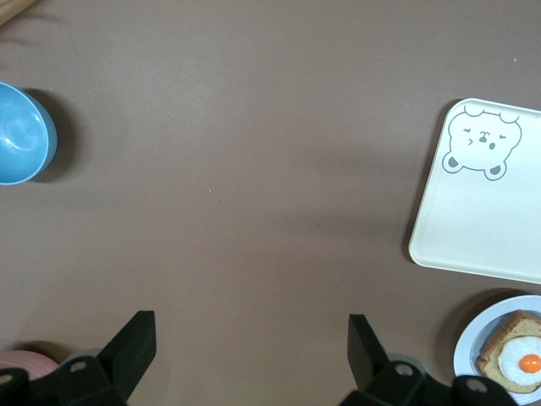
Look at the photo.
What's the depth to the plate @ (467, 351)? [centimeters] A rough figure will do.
About 55 centimeters.
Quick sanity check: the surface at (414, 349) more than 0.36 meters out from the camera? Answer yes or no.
Yes.
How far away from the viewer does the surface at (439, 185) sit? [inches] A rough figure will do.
About 20 inches.
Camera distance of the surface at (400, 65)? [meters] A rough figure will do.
About 0.47 meters.
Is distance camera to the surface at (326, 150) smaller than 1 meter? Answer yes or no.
Yes.
